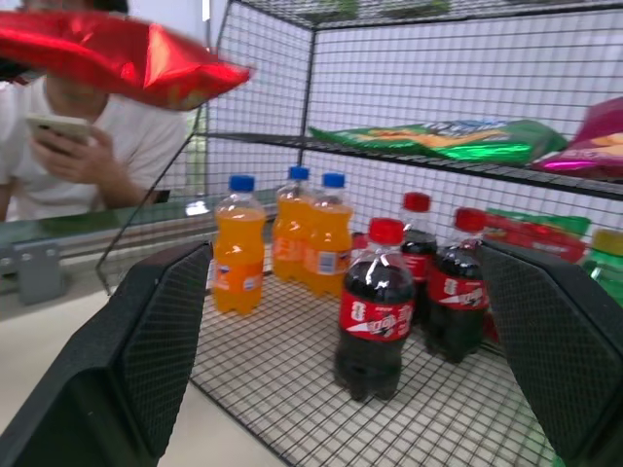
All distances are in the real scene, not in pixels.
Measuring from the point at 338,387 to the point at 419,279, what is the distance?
147mm

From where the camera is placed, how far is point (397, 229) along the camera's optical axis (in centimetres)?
31.1

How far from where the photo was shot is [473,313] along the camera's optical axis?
381mm

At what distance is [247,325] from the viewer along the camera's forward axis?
1.425 feet

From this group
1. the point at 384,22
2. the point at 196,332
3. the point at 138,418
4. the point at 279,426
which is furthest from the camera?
the point at 384,22

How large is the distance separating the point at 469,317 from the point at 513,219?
0.13m

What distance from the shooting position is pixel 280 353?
393 mm

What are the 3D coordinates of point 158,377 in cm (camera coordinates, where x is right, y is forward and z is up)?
(-2.7, 6.8, -2.6)

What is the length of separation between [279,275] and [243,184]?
0.582 ft

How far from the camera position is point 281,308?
1.564 ft

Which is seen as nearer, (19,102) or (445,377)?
(445,377)

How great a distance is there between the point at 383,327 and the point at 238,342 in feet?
0.54

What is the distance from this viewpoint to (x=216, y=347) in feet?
1.28

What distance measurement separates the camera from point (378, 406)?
13.34 inches

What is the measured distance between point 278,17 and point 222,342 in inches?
16.36

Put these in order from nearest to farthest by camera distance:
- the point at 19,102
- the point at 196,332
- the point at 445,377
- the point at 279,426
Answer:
1. the point at 196,332
2. the point at 279,426
3. the point at 445,377
4. the point at 19,102

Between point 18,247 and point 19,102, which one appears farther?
point 19,102

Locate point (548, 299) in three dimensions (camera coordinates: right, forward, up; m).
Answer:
(0.046, 0.072, -0.013)

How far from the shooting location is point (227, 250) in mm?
426

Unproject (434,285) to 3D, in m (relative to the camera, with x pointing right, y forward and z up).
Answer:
(0.129, 0.385, -0.053)

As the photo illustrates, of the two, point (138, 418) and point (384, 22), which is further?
point (384, 22)

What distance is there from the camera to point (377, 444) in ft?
0.97

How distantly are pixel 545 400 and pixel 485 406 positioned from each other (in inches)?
12.91
